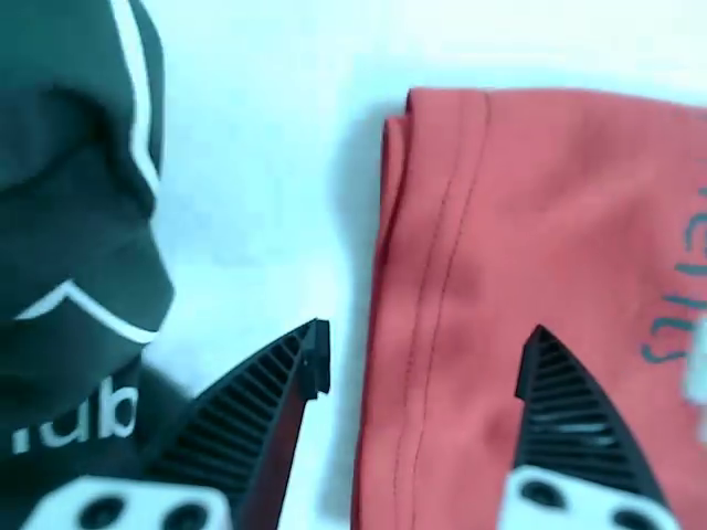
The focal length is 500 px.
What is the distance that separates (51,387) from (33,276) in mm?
29

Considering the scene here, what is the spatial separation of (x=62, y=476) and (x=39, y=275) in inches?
2.37

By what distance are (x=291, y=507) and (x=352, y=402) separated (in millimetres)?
46

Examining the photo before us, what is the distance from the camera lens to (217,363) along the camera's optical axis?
15.6cm

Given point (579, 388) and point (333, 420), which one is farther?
point (333, 420)

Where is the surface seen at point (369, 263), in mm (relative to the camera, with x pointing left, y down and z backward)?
(-5, -1, -148)

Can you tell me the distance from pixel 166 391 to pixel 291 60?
0.10 m

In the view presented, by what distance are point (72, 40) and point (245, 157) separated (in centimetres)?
5.5

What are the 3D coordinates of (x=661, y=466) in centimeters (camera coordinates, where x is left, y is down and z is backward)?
(-9.2, 6.0, -14.9)

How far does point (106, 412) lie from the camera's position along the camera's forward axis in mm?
136

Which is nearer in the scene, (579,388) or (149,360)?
(579,388)

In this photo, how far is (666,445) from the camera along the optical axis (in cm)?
14.8

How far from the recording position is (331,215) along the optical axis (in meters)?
0.14

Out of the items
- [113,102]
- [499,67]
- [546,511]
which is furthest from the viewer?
[499,67]

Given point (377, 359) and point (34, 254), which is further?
point (377, 359)

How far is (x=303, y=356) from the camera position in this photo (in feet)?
0.38

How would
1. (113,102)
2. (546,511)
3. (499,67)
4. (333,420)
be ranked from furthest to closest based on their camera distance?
(333,420), (499,67), (113,102), (546,511)

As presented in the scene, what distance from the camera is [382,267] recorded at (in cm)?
13.7

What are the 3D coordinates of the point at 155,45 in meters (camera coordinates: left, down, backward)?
(0.042, -0.046, -0.105)

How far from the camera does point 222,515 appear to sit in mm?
72

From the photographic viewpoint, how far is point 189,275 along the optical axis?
0.485 ft

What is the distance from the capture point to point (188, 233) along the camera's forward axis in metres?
0.14

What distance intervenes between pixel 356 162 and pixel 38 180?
0.251 ft
